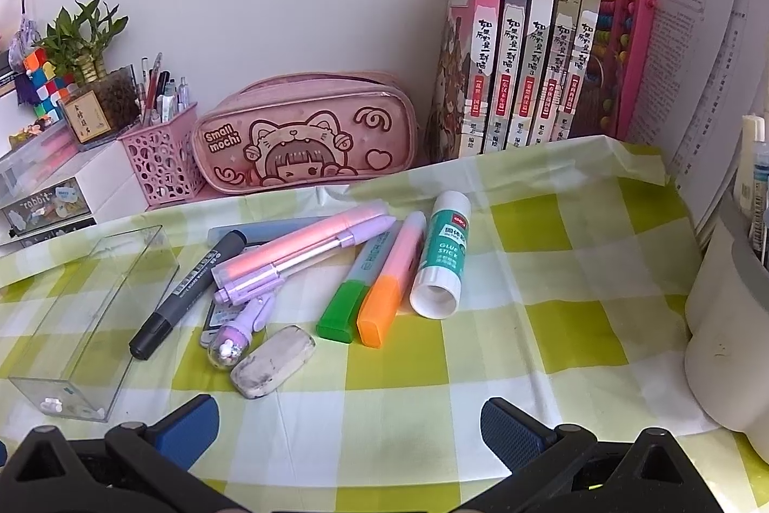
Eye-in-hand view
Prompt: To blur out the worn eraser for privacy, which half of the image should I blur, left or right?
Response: Left.

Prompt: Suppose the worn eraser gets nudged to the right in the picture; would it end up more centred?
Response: Yes.

